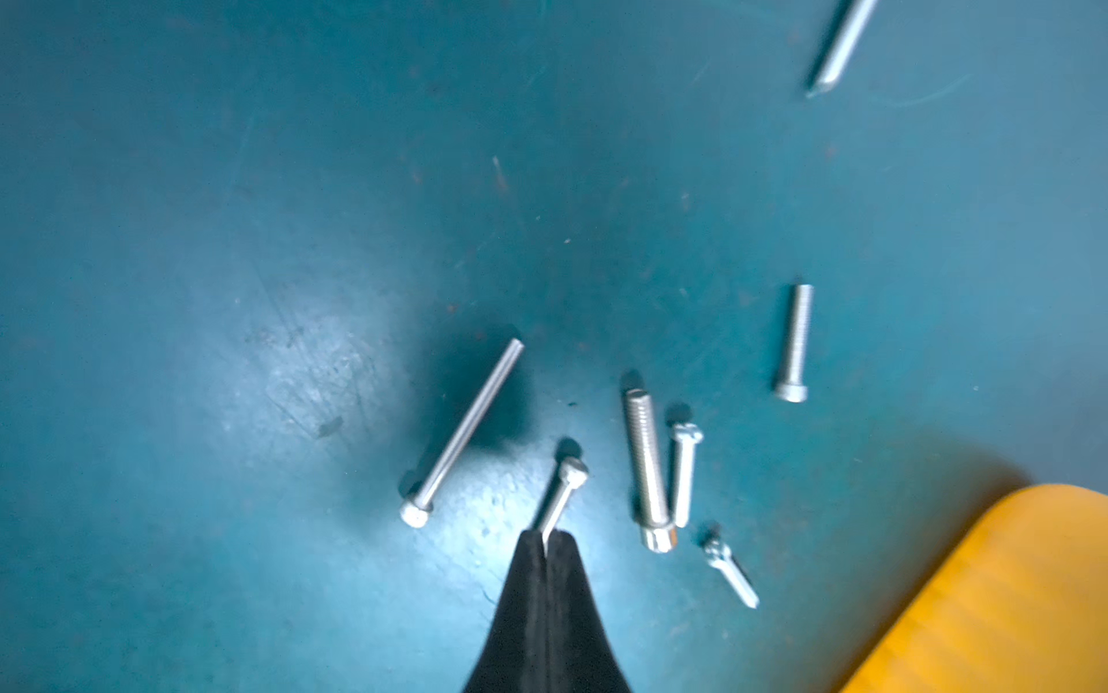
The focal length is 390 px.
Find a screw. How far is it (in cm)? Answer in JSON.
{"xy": [790, 388], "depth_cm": 12.4}
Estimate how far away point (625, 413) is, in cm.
11.8
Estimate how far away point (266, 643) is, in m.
0.107
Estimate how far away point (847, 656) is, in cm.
16.5
